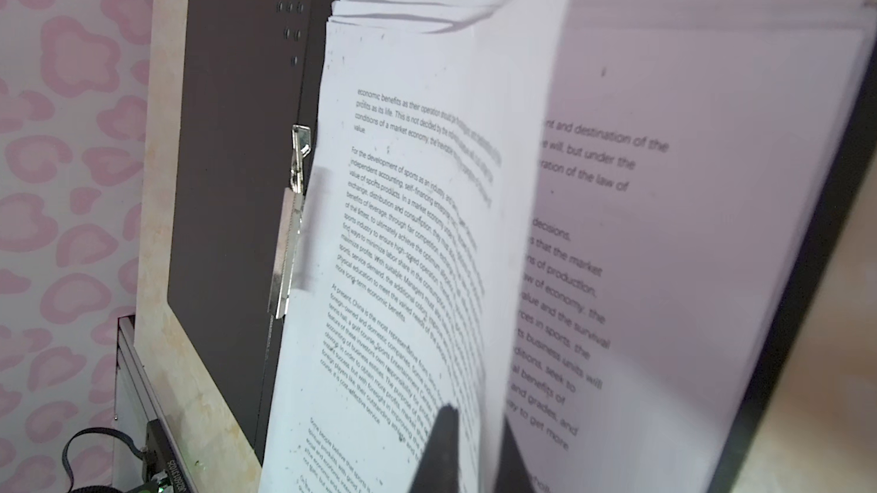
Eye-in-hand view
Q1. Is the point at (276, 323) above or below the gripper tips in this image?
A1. Above

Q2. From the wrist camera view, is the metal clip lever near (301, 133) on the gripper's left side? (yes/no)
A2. Yes

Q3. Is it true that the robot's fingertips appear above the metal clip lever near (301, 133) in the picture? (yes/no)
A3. No

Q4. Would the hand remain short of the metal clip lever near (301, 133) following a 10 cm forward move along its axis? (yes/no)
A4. Yes

